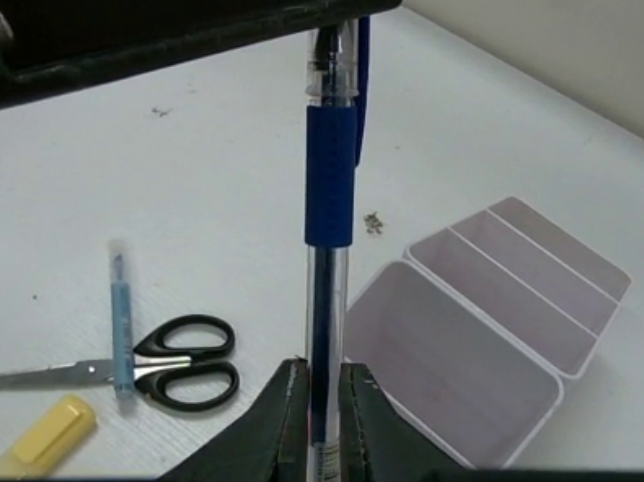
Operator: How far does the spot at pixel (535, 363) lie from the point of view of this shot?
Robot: roughly 268mm
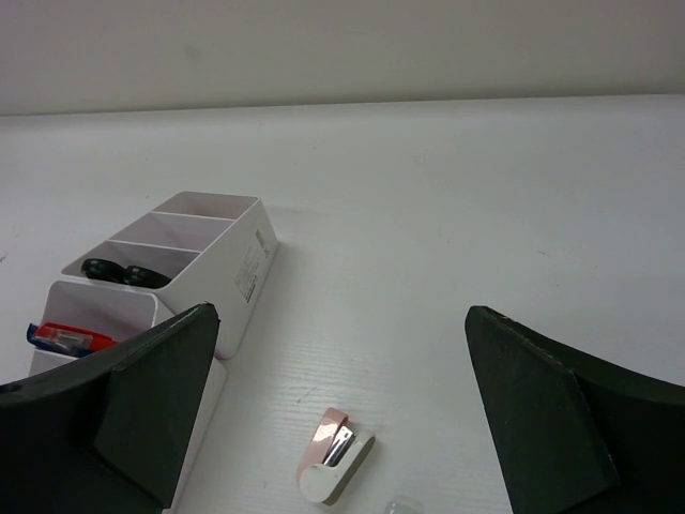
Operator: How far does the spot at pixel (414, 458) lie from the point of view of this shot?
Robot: roughly 320mm
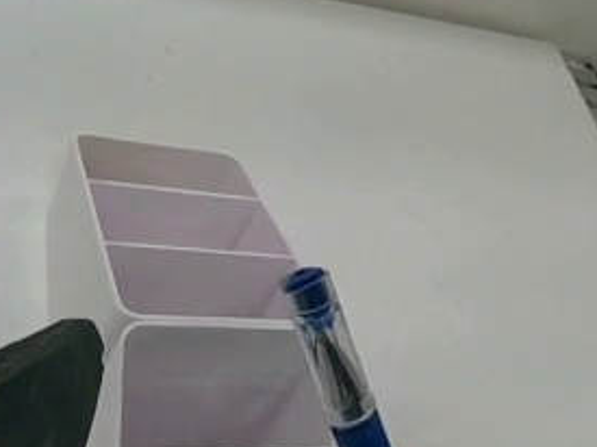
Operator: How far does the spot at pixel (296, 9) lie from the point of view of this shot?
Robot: roughly 718mm
